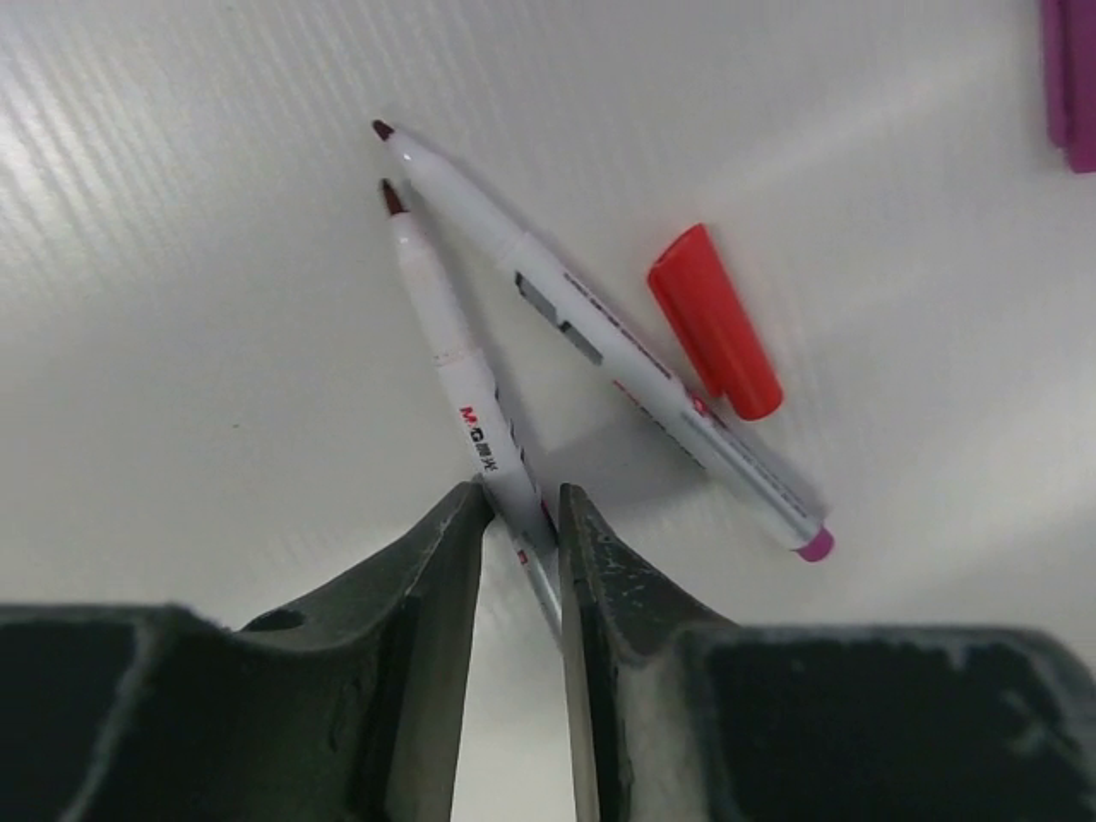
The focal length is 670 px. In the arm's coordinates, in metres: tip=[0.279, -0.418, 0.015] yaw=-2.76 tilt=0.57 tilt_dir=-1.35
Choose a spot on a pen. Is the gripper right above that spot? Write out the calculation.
Pen: at (519, 256)
Going straight down, the gripper lands at: (551, 500)
Offset right in the picture ≈ -0.007 m
Offset up in the picture ≈ 0.053 m
Picture right, in the arm's axes = (cos(yaw), sin(yaw)) = (cos(-2.76), sin(-2.76)) = (-0.928, -0.372)
Picture up, in the arm's axes = (-sin(yaw), cos(yaw)) = (0.372, -0.928)
Move = offset right × picture right + offset up × picture up = -0.007 × (-0.928, -0.372) + 0.053 × (0.372, -0.928) = (0.026, -0.047) m
Goal = tip + move = (0.279, -0.418) + (0.026, -0.047) = (0.305, -0.465) m
Length of the move = √(0.026² + (-0.047)²) = 0.054 m
Lined up (within 0.02 m)? 0.054 ≥ 0.02, so no
